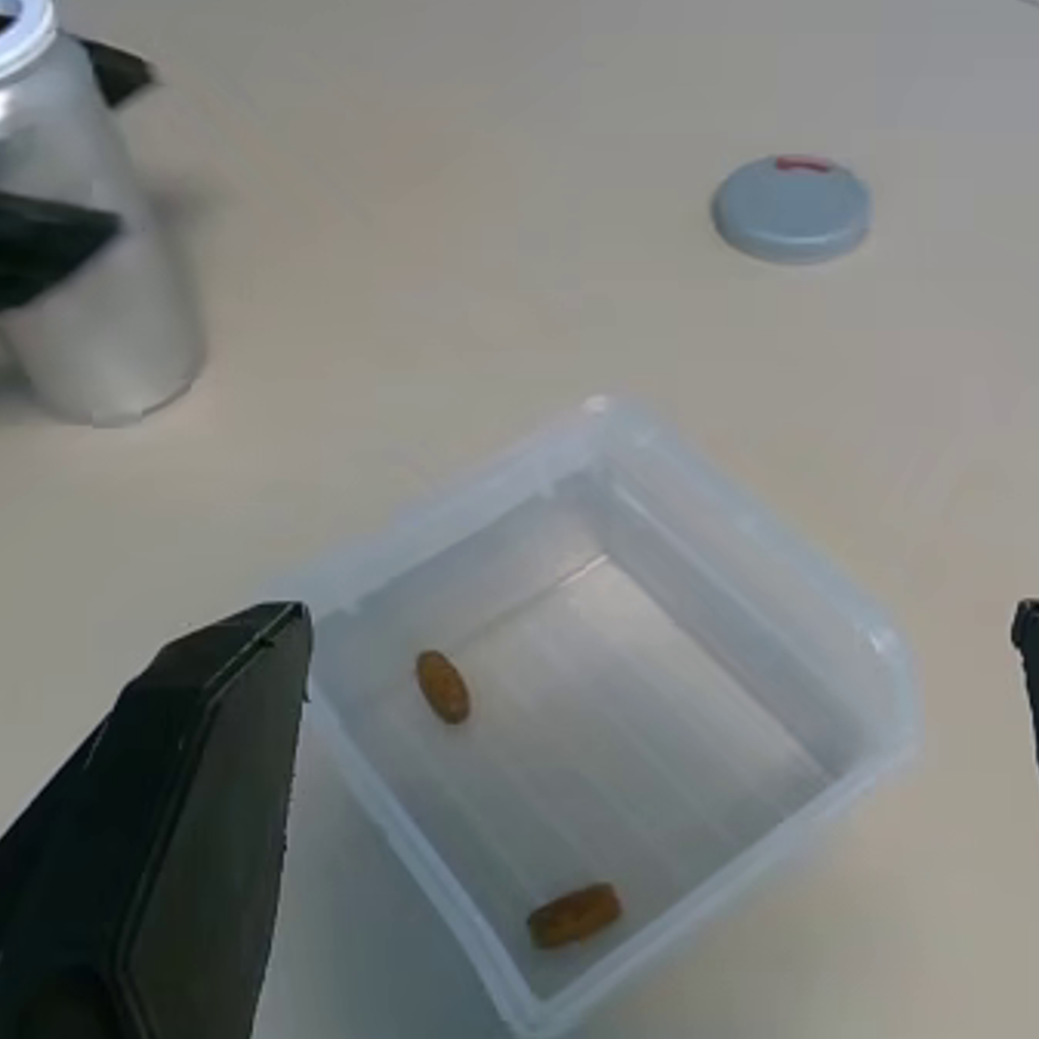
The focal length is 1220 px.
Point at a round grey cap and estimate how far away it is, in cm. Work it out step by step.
Location: (787, 208)
Edge pixels: (713, 209), (870, 209)
Span in the image = 870 − 713 = 157 px
Real span ≈ 5.0 cm
Depth = focal length × real span / span in the image = 1220 × 5.0 / 157 = 38.9 cm
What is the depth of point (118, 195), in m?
0.328
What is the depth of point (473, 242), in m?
0.406
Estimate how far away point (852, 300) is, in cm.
37.0
